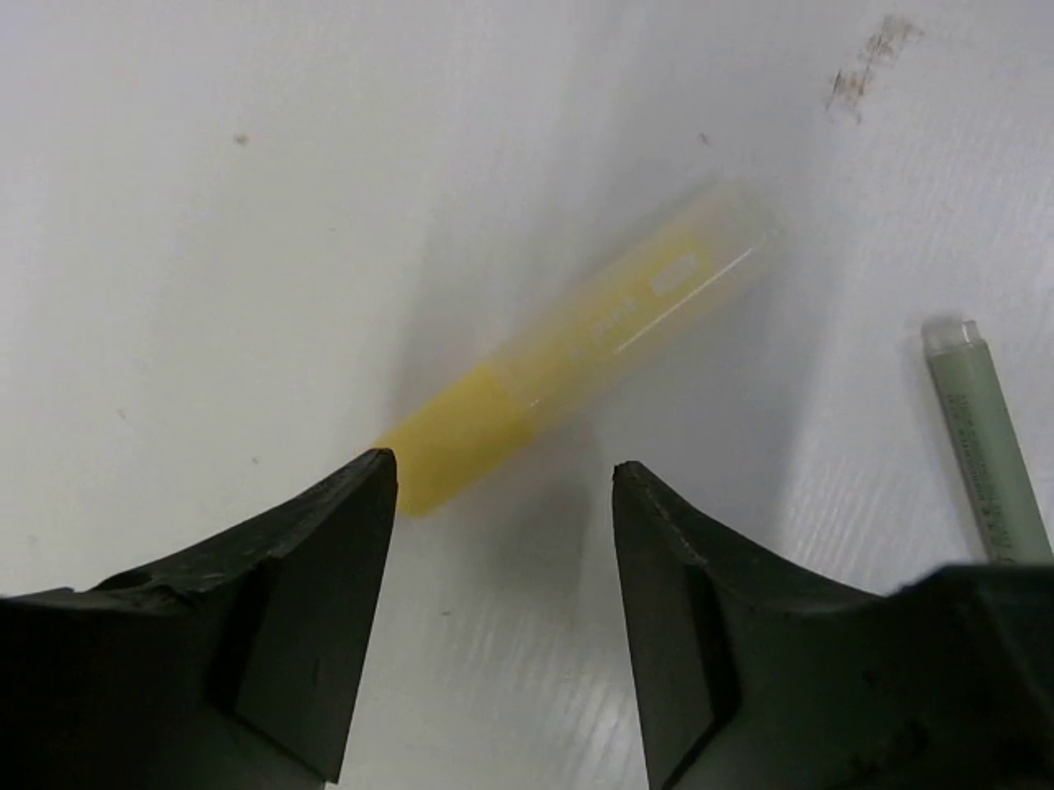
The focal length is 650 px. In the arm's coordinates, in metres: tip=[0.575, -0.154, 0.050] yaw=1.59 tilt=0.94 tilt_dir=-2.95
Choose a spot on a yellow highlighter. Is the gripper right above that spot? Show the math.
Yellow highlighter: at (577, 356)
Going straight down, the gripper lands at: (527, 466)
Error right in the image ≈ 0.014 m
Error up in the image ≈ 0.030 m
Image right, in the arm's axes = (cos(yaw), sin(yaw)) = (cos(1.59), sin(1.59)) = (-0.019, 1.000)
Image up, in the arm's axes = (-sin(yaw), cos(yaw)) = (-1.000, -0.019)
Move = error right · image right + error up · image up = 0.014 · (-0.019, 1.000) + 0.030 · (-1.000, -0.019) = (-0.030, 0.013) m
Target = tip + move = (0.575, -0.154) + (-0.030, 0.013) = (0.545, -0.141) m
Length of the move = √((-0.030)² + 0.013²) = 0.033 m
Lined up (within 0.02 m)? 0.033 ≥ 0.02, so no
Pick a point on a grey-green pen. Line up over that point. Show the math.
Grey-green pen: at (988, 438)
Going straight down, the gripper lands at: (527, 466)
Error right in the image ≈ 0.110 m
Error up in the image ≈ 0.009 m
Image right, in the arm's axes = (cos(yaw), sin(yaw)) = (cos(1.59), sin(1.59)) = (-0.019, 1.000)
Image up, in the arm's axes = (-sin(yaw), cos(yaw)) = (-1.000, -0.019)
Move = error right · image right + error up · image up = 0.110 · (-0.019, 1.000) + 0.009 · (-1.000, -0.019) = (-0.011, 0.110) m
Target = tip + move = (0.575, -0.154) + (-0.011, 0.110) = (0.564, -0.044) m
Length of the move = √((-0.011)² + 0.110²) = 0.111 m
Lined up before moving (within 0.02 m)? 0.111 ≥ 0.02, so no
